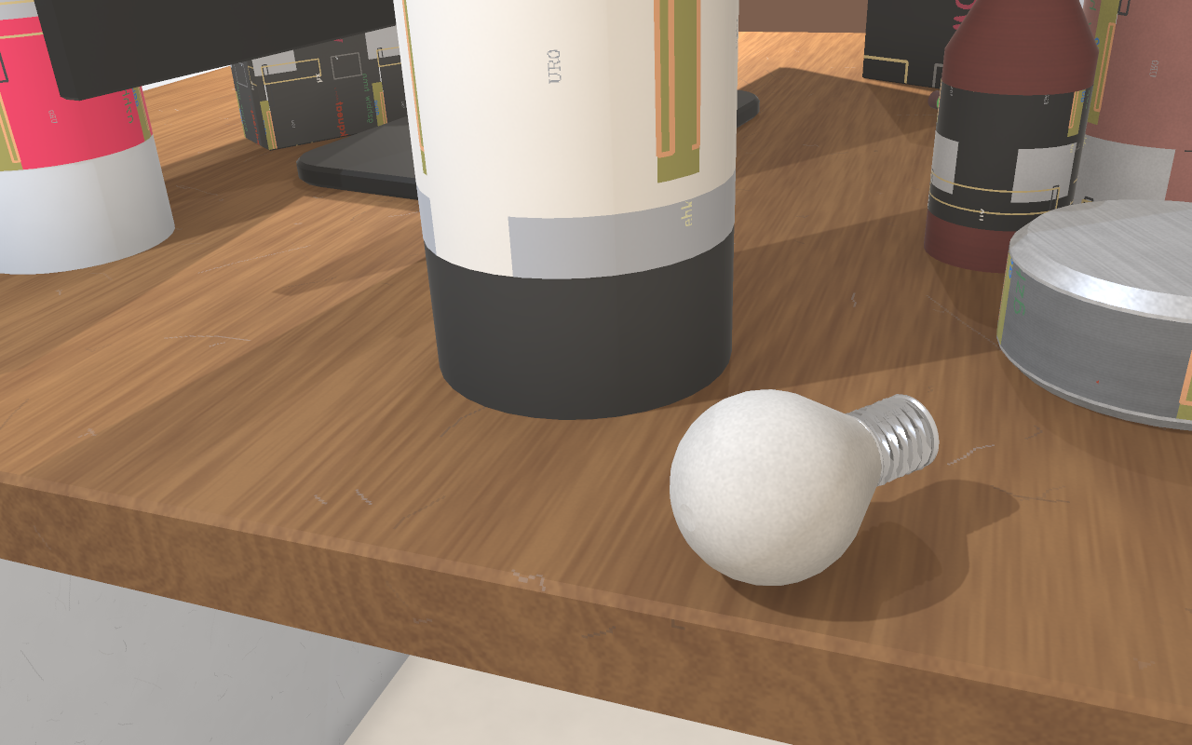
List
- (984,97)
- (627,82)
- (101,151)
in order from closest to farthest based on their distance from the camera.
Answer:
(627,82), (984,97), (101,151)

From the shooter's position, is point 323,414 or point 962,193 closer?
point 323,414

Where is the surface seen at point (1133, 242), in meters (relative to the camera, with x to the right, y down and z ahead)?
(0.143, -0.035, 0.271)

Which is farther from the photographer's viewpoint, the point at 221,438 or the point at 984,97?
the point at 984,97

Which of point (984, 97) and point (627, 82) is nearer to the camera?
point (627, 82)

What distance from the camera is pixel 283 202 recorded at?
0.46m

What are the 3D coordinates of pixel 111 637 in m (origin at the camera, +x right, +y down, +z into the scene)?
(-0.356, 0.194, 0.748)

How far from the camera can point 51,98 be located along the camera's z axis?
1.198 ft

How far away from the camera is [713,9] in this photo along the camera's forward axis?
0.24m

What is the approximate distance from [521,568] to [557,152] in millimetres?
96

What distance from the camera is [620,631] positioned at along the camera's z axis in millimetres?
207

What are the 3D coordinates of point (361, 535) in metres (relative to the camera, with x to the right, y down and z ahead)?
(-0.052, 0.036, 0.227)

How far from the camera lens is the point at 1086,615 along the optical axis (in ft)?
0.64

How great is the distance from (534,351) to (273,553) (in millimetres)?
80

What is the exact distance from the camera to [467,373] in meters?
0.28

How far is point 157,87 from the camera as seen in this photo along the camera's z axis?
726mm

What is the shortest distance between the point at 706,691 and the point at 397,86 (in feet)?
1.48

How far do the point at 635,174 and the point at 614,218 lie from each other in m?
0.01

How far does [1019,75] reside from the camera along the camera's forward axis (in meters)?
0.32

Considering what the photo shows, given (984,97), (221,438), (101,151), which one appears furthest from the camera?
(101,151)

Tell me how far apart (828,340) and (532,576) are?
13.7 cm

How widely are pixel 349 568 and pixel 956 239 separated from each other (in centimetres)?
23.6

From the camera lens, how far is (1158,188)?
1.155 feet
